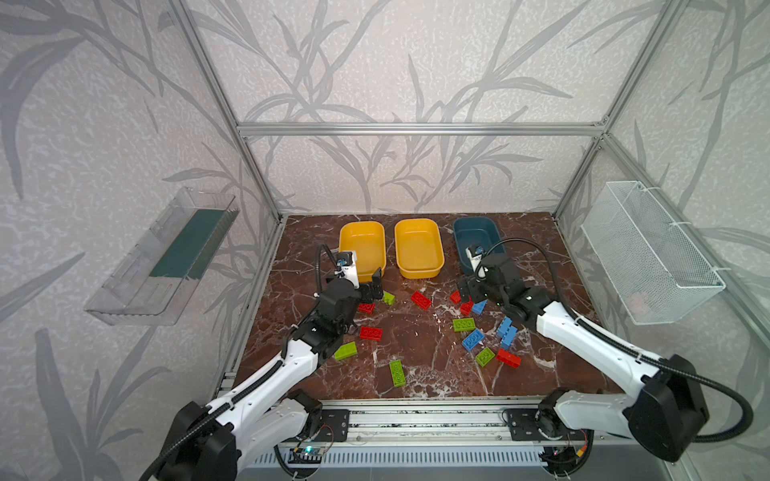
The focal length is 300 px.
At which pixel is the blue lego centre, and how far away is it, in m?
(473, 339), 0.883 m
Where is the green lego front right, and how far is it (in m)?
(486, 356), 0.851 m
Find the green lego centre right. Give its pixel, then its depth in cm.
(460, 325), 90.9 cm
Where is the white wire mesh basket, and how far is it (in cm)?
(660, 272), 63.5 cm
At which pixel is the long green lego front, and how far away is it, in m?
(398, 372), 0.818 m
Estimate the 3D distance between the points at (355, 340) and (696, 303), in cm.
84.8
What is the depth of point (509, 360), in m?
0.837
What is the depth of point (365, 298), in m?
0.729
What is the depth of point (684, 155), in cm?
72.0
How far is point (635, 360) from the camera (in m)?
0.443
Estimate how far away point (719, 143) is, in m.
0.640
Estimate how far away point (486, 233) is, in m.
1.156
